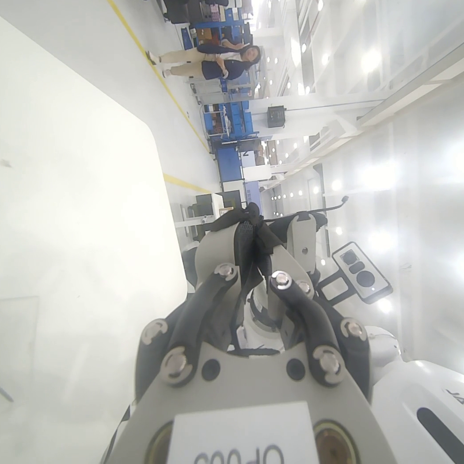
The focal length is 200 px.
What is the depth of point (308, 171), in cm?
651.0
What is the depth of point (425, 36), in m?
3.193
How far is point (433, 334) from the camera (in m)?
3.441
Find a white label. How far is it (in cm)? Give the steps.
Pixel: (276, 434)
Edges: (172, 432), (313, 432)
Size in pixels = 313 - 172 = 141 px
Actual size ≈ 3.6 cm
Depth = focal length · actual size / size in pixels = 200 · 3.6 / 141 = 5.1 cm
